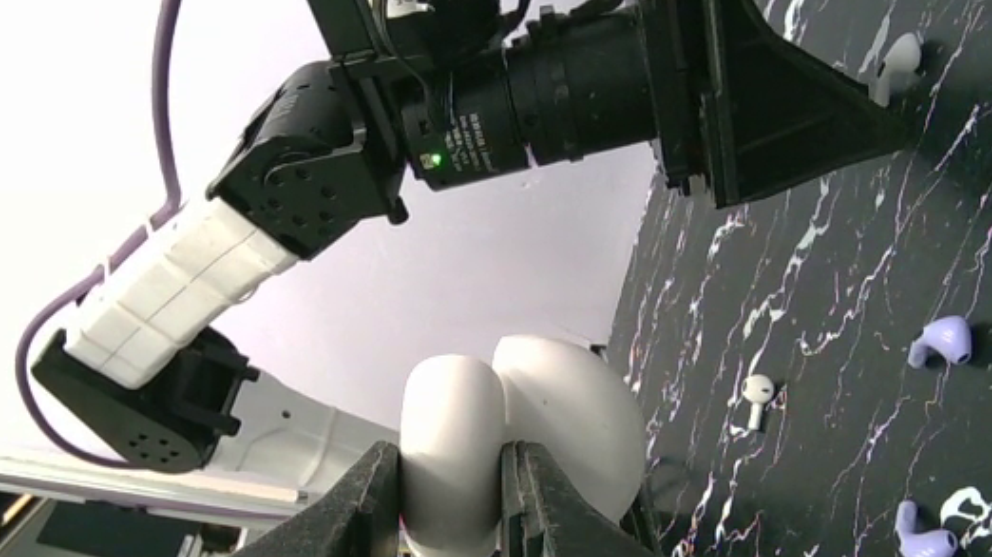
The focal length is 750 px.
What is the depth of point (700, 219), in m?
0.580
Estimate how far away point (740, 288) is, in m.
0.475
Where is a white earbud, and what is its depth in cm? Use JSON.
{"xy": [757, 388], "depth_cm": 40.6}
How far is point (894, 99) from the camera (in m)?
0.331
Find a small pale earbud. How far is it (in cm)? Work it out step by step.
Location: (947, 337)
Edge pixels: (913, 344), (972, 338)
Apparent span = √((972 − 913)² + (344 − 338)²) = 59 px
Actual span ≈ 2.0 cm
Depth = focal length × actual span ÷ apparent span = 750 × 2.0 ÷ 59 = 25.4 cm
